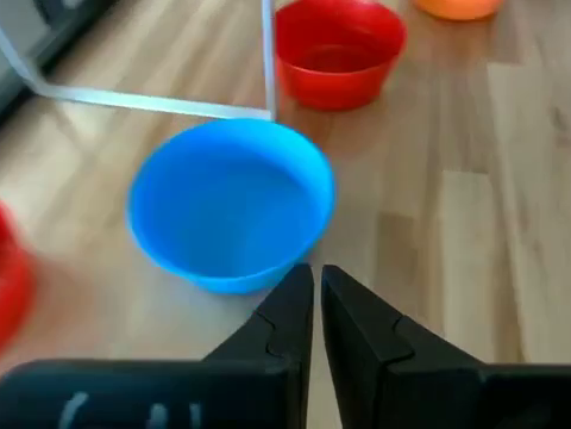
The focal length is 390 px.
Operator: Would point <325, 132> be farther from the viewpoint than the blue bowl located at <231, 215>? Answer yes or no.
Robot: Yes
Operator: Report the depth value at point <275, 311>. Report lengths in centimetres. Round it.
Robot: 7 cm
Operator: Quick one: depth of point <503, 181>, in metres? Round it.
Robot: 0.27 m
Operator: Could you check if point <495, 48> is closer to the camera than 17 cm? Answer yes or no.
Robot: No
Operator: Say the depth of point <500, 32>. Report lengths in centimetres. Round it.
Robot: 39 cm
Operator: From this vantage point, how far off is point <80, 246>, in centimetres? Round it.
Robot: 25 cm
